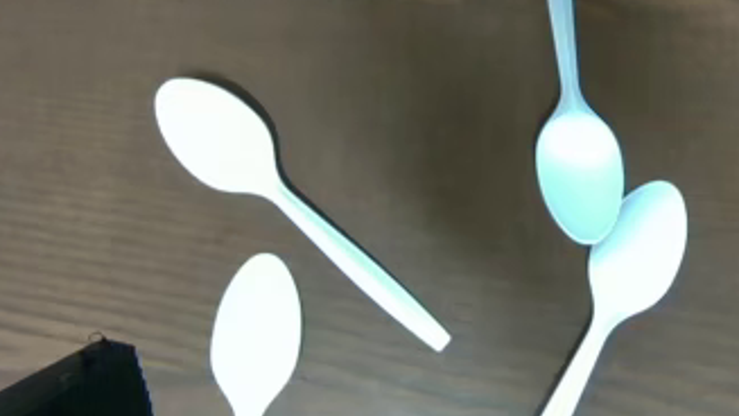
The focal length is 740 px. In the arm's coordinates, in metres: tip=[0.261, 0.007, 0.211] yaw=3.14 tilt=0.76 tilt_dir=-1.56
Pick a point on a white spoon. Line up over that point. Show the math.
White spoon: pixel (579, 157)
Spot straight below the gripper: (480, 365)
Error right in the image ~ 0.042 m
Error up in the image ~ 0.086 m
Image right, in the arm's axes = (cos(yaw), sin(yaw)) = (cos(3.14), sin(3.14)) = (-1.000, 0.002)
Image up, in the arm's axes = (-sin(yaw), cos(yaw)) = (-0.002, -1.000)
Move = error right * image right + error up * image up = 0.042 * (-1.000, 0.002) + 0.086 * (-0.002, -1.000) = (-0.042, -0.086) m
New position = tip + move = (0.261, 0.007) + (-0.042, -0.086) = (0.219, -0.079) m
Length of the move = sqrt((-0.042)**2 + (-0.086)**2) = 0.096 m
Lined up already (within 0.02 m)? 0.096 >= 0.02, so no
